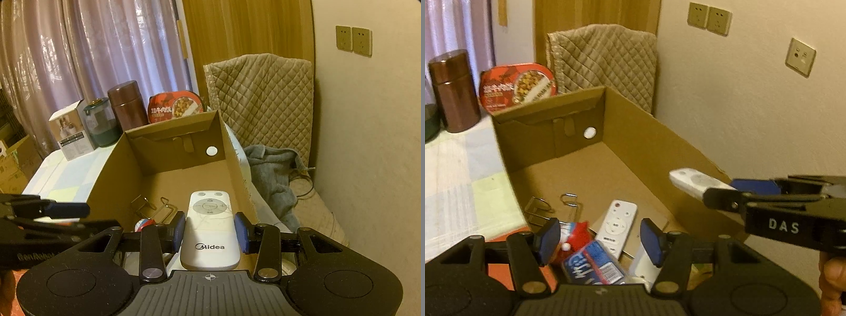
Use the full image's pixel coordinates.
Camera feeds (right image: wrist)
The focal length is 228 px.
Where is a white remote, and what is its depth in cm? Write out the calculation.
Position in the image: (617, 226)
Endpoints: (602, 220), (629, 233)
Apparent span = sqrt((629 - 602)^2 + (233 - 220)^2) = 30 px
True span ≈ 4.1 cm
Distance = focal length * true span / apparent span = 228 * 4.1 / 30 = 31.2 cm
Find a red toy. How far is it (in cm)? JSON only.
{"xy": [576, 238], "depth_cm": 25.9}
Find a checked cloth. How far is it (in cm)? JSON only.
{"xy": [439, 181], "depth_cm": 36.7}
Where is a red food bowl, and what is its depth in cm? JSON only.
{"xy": [518, 87], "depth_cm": 51.3}
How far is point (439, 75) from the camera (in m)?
0.387
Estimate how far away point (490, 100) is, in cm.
51.6
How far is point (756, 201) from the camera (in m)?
0.125
